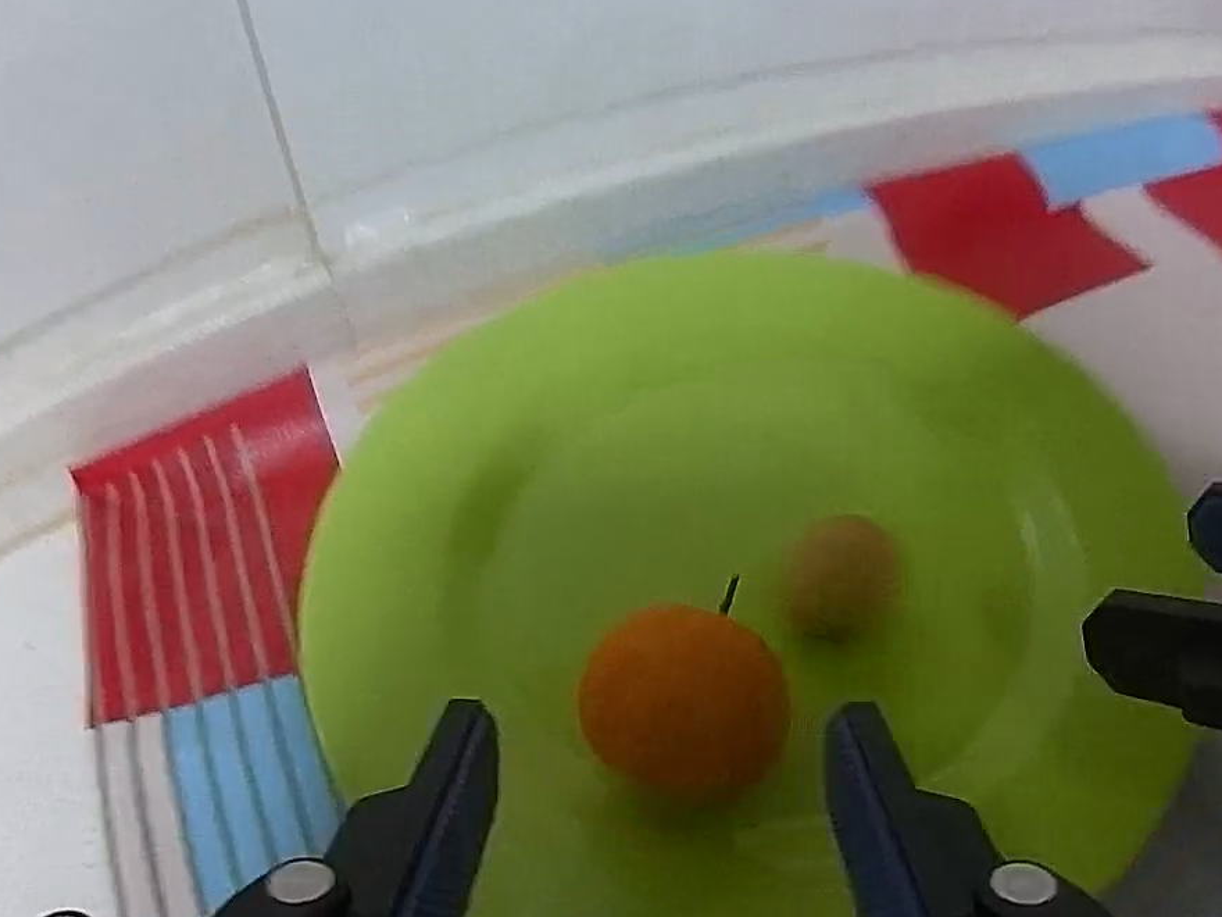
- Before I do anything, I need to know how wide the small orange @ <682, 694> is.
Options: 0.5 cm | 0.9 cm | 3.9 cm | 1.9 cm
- 3.9 cm
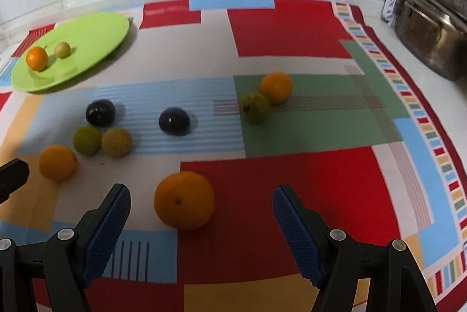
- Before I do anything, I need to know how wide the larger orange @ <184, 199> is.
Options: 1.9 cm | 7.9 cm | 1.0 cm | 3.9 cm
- 3.9 cm
